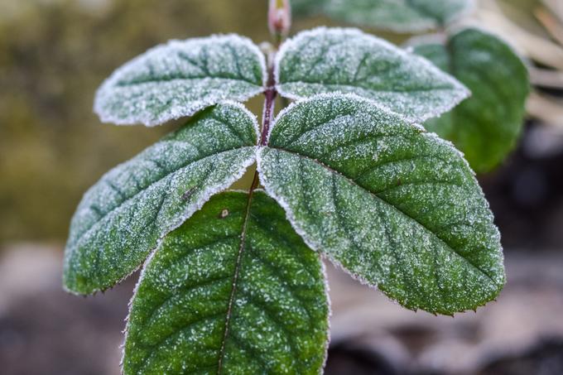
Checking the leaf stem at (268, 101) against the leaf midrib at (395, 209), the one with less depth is the leaf midrib.
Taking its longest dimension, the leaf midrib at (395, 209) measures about 1.3 inches.
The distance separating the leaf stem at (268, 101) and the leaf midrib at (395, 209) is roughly 1.2 inches.
